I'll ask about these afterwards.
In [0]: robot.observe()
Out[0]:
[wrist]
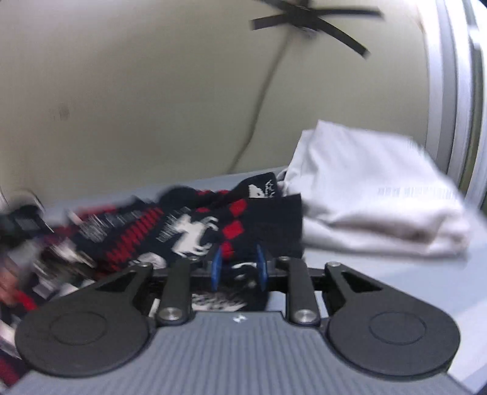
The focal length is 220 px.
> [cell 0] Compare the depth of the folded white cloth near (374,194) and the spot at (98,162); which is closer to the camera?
The folded white cloth near (374,194).
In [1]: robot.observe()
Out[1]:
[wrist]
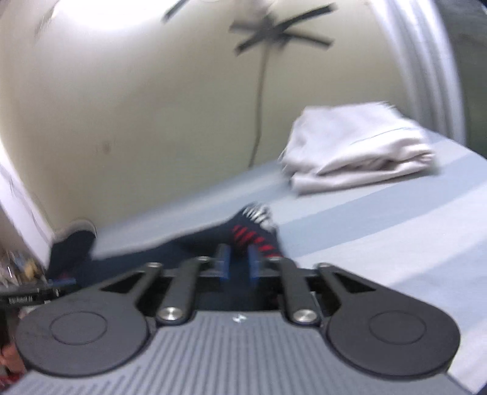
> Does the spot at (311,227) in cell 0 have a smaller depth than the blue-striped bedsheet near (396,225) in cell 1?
Nope.
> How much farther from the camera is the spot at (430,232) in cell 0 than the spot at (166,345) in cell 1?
12.2 centimetres.
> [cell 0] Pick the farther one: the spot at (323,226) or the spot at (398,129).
The spot at (398,129).
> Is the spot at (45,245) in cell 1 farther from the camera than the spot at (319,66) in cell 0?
Yep.
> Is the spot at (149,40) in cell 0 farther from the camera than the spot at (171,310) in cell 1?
Yep.
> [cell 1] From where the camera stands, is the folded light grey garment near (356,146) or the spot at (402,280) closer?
The spot at (402,280).
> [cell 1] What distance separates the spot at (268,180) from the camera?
34.3 centimetres.
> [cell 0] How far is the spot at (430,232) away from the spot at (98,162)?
61.0 centimetres.
